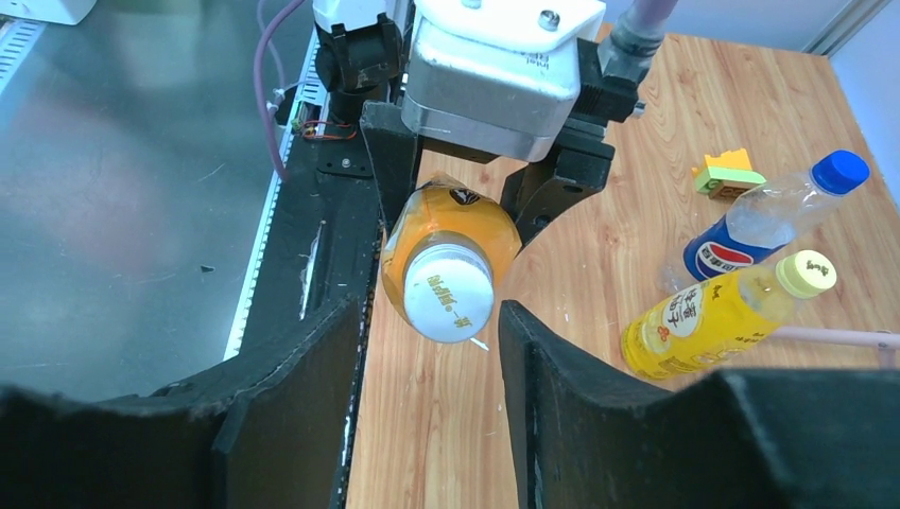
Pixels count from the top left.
- My fingers vs the yellow cap near (805, 270): how far apart, left to right? No need to be exact.
- Right by 25 centimetres
- Which of the yellow bottle near (707, 323) and the white cap near (448, 286) is closer to the fingertips of the robot arm?
- The white cap
- In a straight line, how far is the blue cap near (842, 170) from the fingertips? No need to be exact.
- 36 centimetres
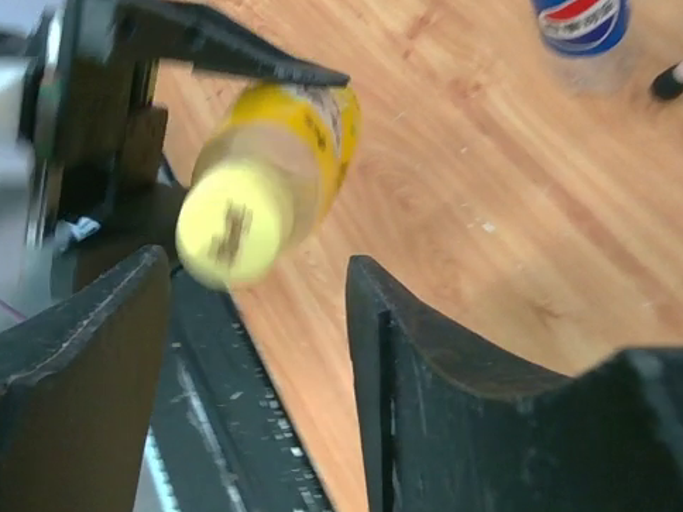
- My fingers vs the blue label near (582, 14): how far apart, left to right? No need to be exact.
- Right by 19 centimetres
- Which of the yellow bottle and the yellow cap near (237, 212) is closer to the fingertips of the robot arm?
- The yellow cap
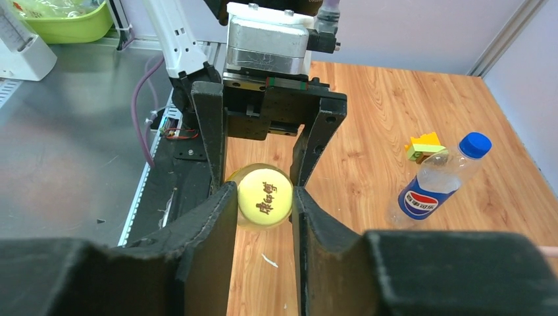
- My fingers vs the blue cap near (475, 145): how far apart, left to right? No need to be exact.
- Right by 25 centimetres
- Which of the blue label and the yellow cap near (264, 187) is closer to the fingertips of the robot arm?
- The yellow cap
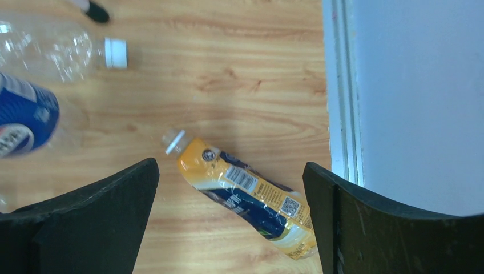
- My fingers vs the blue label near (29, 104): how far apart, left to right? No need to be exact.
- Left by 15 centimetres
